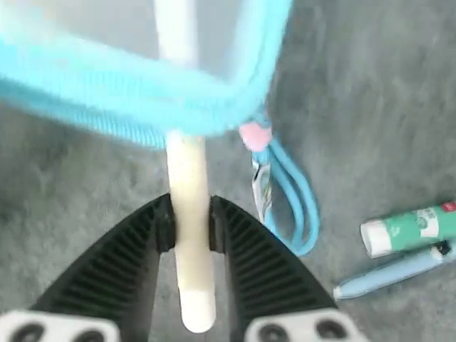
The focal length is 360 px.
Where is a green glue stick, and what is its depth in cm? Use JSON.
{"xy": [412, 229], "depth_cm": 22.1}
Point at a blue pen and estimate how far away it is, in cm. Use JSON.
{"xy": [424, 260], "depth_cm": 24.2}
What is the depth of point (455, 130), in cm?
21.4
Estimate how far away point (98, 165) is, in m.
0.222
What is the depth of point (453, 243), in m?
0.236
